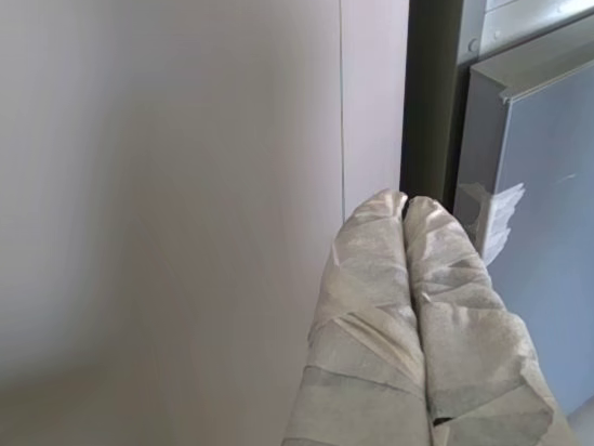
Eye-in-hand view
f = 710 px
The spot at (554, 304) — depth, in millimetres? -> ~806 mm.
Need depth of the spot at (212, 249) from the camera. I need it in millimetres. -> ~546 mm.
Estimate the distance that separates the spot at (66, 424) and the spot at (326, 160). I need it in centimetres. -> ~29.1 cm.
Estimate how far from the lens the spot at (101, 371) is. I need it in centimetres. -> ~54.5 cm.
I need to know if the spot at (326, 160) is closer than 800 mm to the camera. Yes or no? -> Yes.
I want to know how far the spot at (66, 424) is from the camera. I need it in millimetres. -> ~556 mm.
